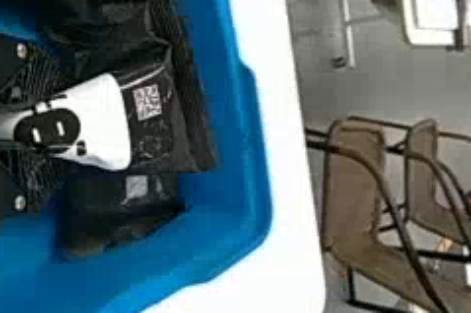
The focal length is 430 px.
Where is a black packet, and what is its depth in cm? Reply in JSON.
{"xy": [119, 207], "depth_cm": 27.6}
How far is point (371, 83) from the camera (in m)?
2.532
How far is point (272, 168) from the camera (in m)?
0.440
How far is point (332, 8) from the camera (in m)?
2.206
